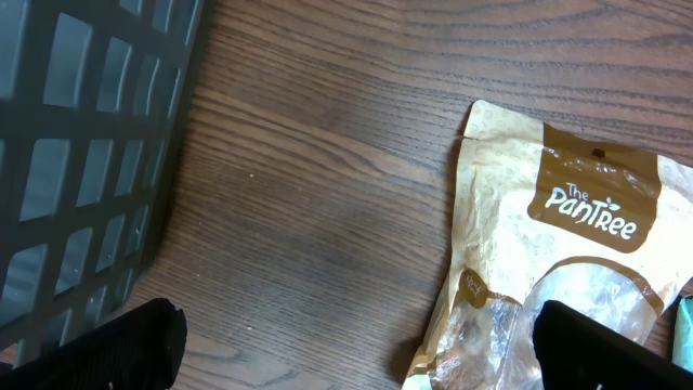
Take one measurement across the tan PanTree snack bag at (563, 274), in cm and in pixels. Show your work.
Actual size ~ 12.7 cm
Edge pixels: (452, 247), (671, 300)
Size in the image = sqrt((671 - 452)**2 + (300 - 247)**2) = 225 px
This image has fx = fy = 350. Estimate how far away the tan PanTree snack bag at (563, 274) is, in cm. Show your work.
Depth = focal length * actual size / size in the image = 350 * 12.7 / 225 = 19.8 cm
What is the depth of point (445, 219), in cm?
22.6
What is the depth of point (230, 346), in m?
0.24
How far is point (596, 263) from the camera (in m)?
0.20
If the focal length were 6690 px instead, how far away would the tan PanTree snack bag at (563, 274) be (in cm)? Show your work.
Depth = focal length * actual size / size in the image = 6690 * 12.7 / 225 = 377.6 cm
